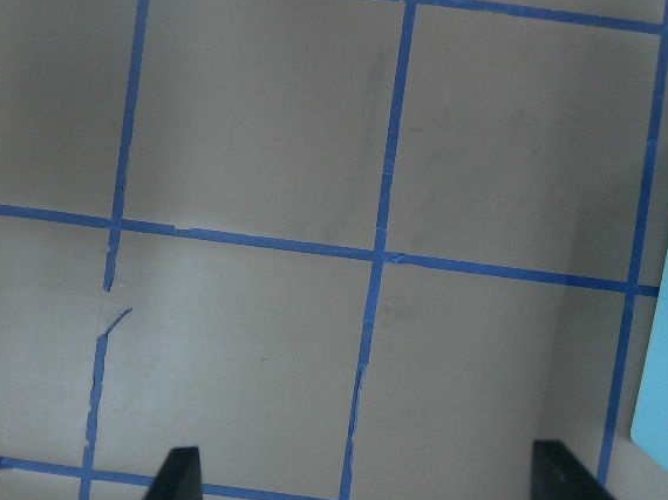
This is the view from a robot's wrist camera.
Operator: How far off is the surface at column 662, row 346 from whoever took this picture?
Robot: Around 49.3 cm
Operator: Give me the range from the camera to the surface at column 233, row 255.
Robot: Around 50.7 cm
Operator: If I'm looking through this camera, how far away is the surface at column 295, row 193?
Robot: Around 50.6 cm
